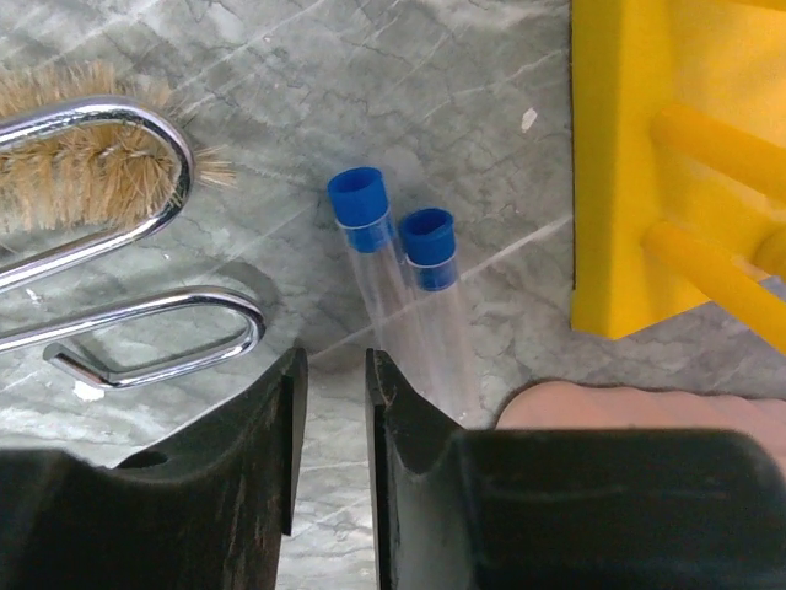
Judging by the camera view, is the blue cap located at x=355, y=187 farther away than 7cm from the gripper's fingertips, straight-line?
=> nope
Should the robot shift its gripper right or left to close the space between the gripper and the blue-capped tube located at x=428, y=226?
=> right
